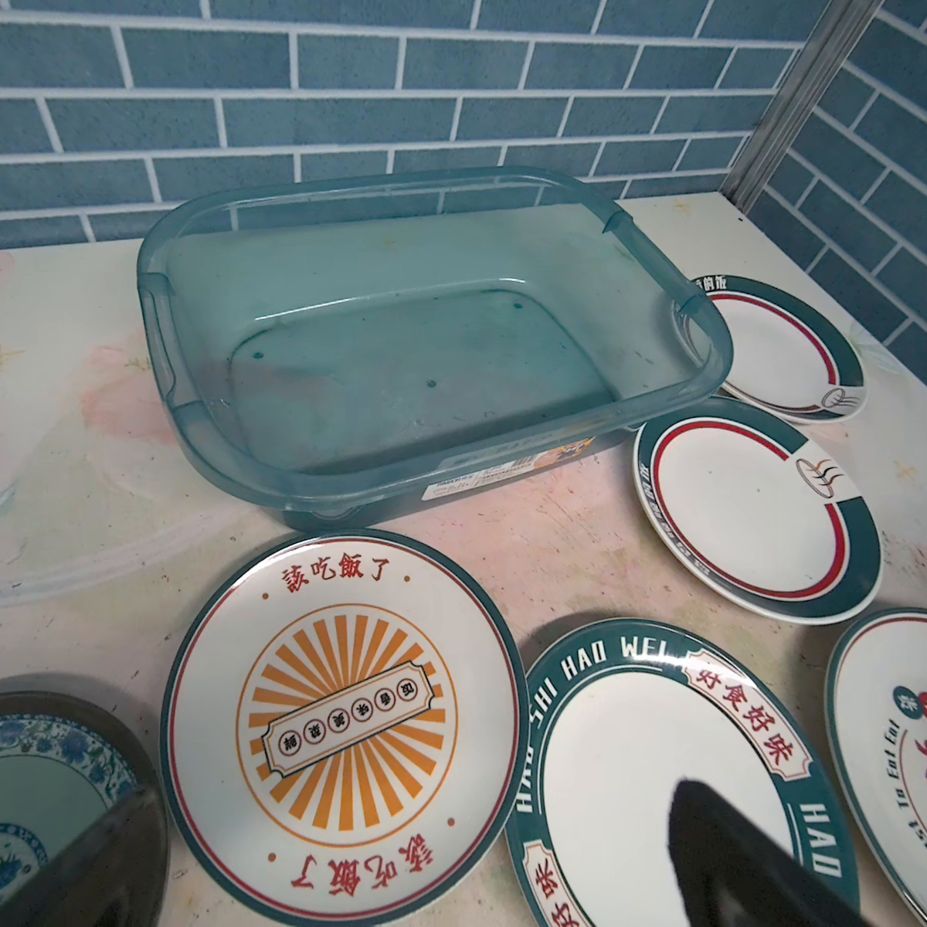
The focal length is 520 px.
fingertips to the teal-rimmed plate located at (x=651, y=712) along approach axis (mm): 151
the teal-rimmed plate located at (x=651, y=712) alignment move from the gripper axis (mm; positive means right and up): [135, -150]
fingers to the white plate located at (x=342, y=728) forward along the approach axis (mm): 128
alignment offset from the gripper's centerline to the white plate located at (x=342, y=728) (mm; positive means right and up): [-38, -135]
